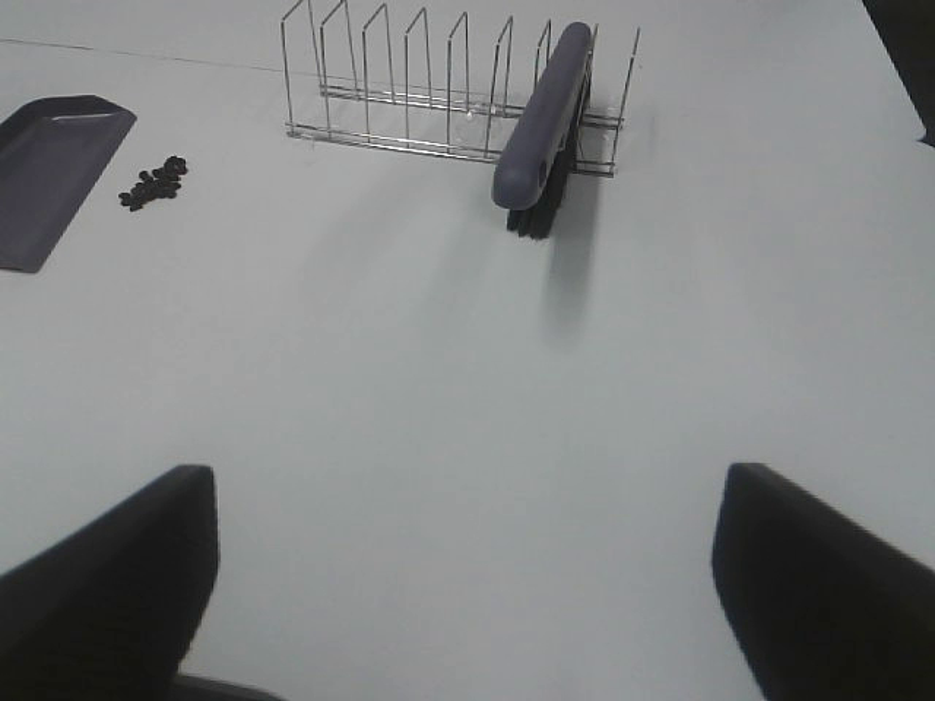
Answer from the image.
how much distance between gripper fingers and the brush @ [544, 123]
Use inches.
14.5 inches.
